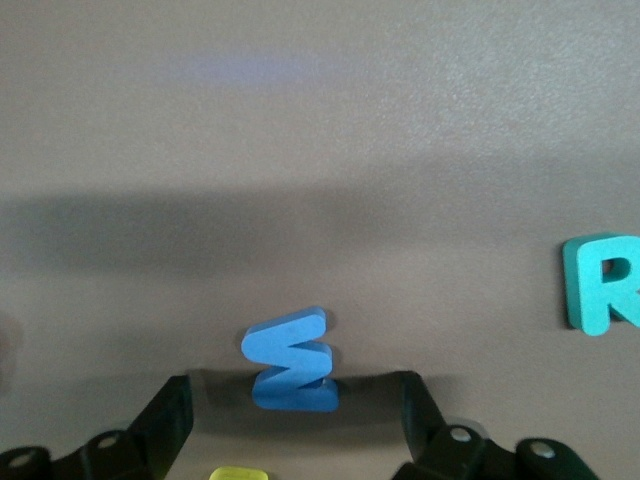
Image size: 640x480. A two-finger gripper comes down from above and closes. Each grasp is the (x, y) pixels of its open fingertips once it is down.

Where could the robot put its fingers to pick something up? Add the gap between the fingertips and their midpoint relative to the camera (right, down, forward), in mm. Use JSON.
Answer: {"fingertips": [[222, 368], [363, 350]], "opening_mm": 54, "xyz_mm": [-12, 44, 145]}

